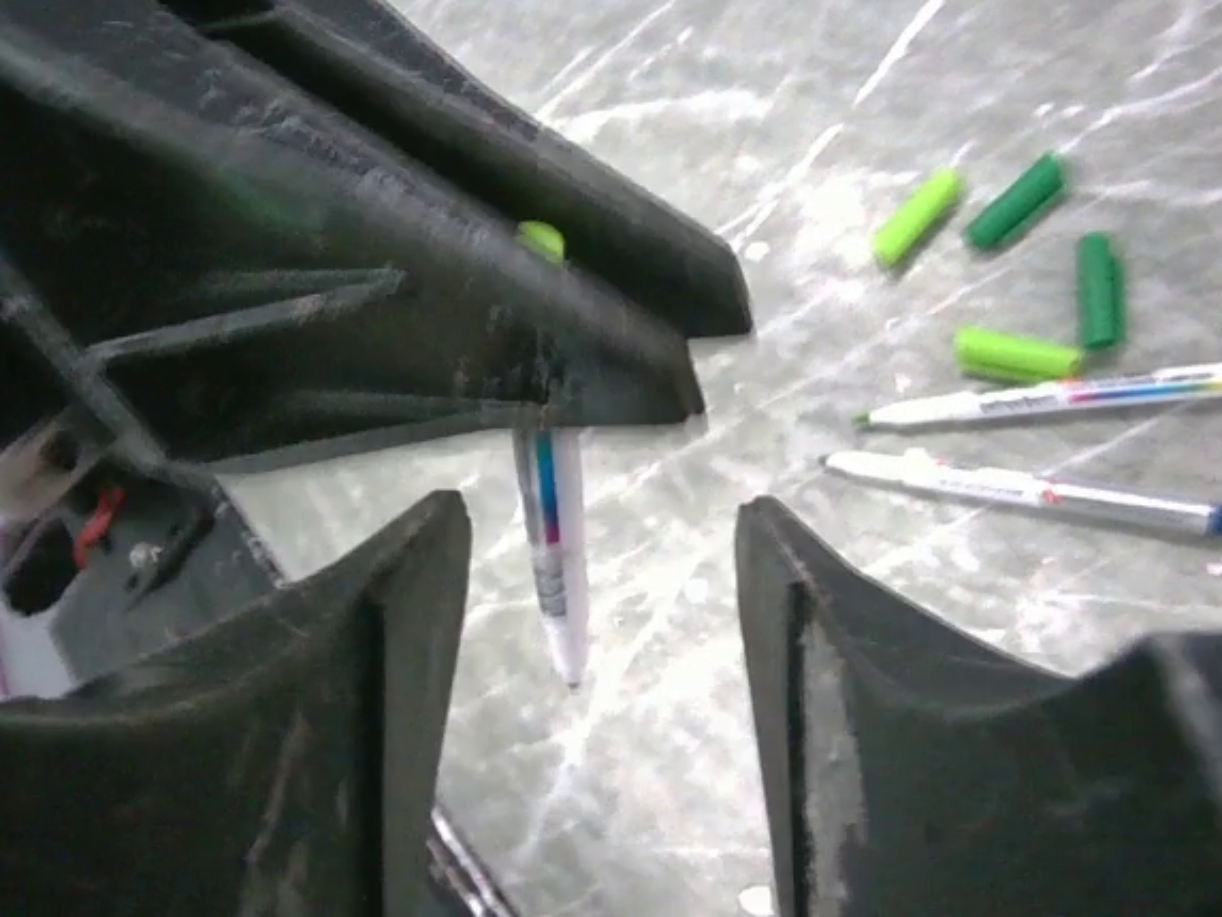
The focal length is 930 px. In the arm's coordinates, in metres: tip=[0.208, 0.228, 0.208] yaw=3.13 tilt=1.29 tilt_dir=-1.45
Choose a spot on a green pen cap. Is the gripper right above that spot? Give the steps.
Green pen cap: at (1003, 357)
Spot straight below the gripper: (878, 655)
Error right in the image ~ 0.056 m
Error up in the image ~ 0.098 m
Image right, in the arm's axes = (cos(yaw), sin(yaw)) = (cos(3.13), sin(3.13)) = (-1.000, 0.012)
Image up, in the arm's axes = (-sin(yaw), cos(yaw)) = (-0.012, -1.000)
Move = error right * image right + error up * image up = 0.056 * (-1.000, 0.012) + 0.098 * (-0.012, -1.000) = (-0.057, -0.097) m
New position = tip + move = (0.208, 0.228) + (-0.057, -0.097) = (0.151, 0.131) m
Distance to move = sqrt((-0.057)**2 + (-0.097)**2) = 0.113 m
Lined up (within 0.02 m)? 0.113 >= 0.02, so no
